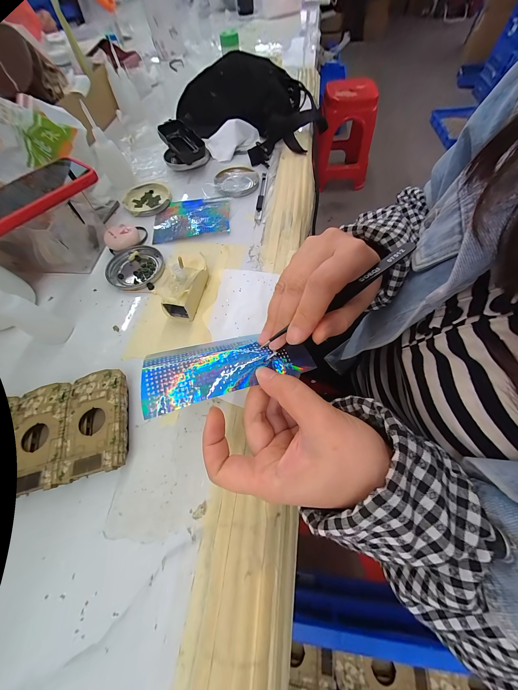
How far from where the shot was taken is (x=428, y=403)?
6.92 inches

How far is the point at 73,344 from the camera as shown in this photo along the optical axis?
28.2 centimetres

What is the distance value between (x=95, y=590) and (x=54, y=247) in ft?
1.19

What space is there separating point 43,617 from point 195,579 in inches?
4.52

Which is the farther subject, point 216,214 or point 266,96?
point 266,96

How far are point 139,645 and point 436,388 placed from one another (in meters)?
0.28

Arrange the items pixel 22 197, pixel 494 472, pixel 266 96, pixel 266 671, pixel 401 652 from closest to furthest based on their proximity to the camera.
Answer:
1. pixel 494 472
2. pixel 266 671
3. pixel 401 652
4. pixel 22 197
5. pixel 266 96

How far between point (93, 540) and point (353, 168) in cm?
207.0

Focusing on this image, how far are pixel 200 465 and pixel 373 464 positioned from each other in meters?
0.15

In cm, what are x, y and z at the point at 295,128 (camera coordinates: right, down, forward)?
(6.9, -41.2, 43.0)

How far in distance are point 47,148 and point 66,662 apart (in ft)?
1.95

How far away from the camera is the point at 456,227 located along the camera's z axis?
178mm

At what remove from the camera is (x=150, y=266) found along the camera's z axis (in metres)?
0.33

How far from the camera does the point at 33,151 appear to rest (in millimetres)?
332

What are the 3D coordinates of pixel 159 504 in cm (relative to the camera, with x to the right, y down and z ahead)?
(-8.7, 14.0, 19.9)

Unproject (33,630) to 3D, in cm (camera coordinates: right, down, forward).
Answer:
(-16.6, 20.9, 16.6)

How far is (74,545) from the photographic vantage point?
0.19 meters

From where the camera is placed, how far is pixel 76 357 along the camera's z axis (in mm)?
274

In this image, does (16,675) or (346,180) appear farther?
(346,180)

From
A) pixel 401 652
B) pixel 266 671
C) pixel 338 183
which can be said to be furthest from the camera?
pixel 338 183

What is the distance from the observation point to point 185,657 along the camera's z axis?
6.19 inches

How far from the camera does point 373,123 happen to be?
141.6 centimetres

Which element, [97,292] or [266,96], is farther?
[266,96]
